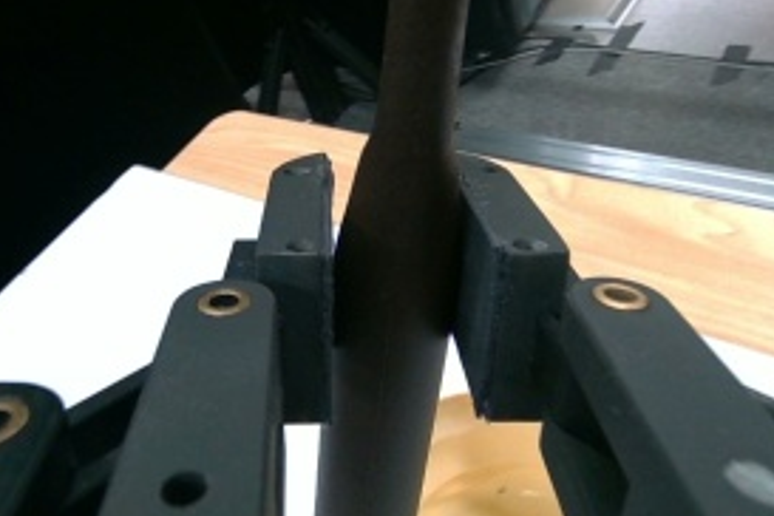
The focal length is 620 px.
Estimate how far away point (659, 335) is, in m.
0.07
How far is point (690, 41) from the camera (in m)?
1.43
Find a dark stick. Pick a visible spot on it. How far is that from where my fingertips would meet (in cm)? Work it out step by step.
Where the fingertips would meet: at (390, 256), depth ≈ 11.2 cm
Dark stick: at (398, 250), depth ≈ 8.6 cm
Forward = object depth - fingertip depth = 8.6 - 11.2 = -2.6 cm
Right of the fingertips ≈ -0.1 cm
Down from the fingertips ≈ -0.2 cm
Straight-line distance = sqrt(forward^2 + right^2 + down^2) = sqrt((-2.6)^2 + (-0.1)^2 + (-0.2)^2) = 2.6 cm
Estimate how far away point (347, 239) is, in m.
0.09
